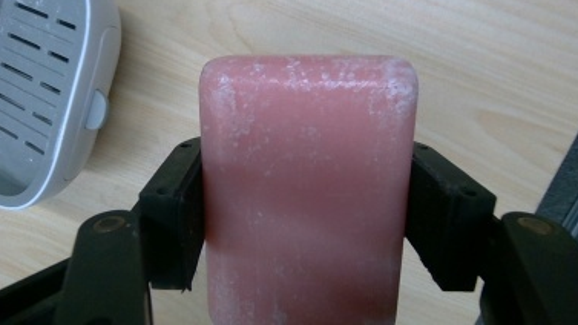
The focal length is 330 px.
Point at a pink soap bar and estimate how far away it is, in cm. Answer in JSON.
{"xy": [307, 117], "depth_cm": 7.2}
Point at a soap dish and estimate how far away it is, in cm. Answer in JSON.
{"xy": [37, 31], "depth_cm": 17.0}
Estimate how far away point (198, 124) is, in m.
0.205
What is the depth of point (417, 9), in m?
0.188
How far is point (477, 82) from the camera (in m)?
0.191
